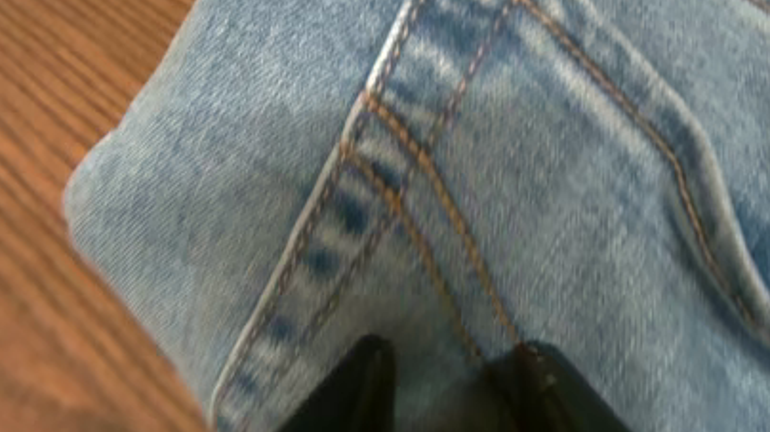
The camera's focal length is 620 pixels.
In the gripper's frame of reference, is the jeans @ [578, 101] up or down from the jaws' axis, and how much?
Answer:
up by 0.024m
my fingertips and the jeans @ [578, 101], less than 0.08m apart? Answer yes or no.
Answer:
yes
